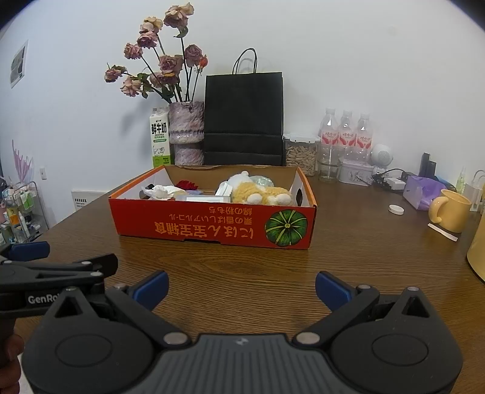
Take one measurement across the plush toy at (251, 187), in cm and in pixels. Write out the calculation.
Actual size ≈ 9.1 cm
Edge pixels: (232, 187), (285, 189)
Size in the image = √((285 - 232)² + (189 - 187)²) = 53 px
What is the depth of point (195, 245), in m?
0.343
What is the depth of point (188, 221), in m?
0.326
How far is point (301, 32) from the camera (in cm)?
56.8
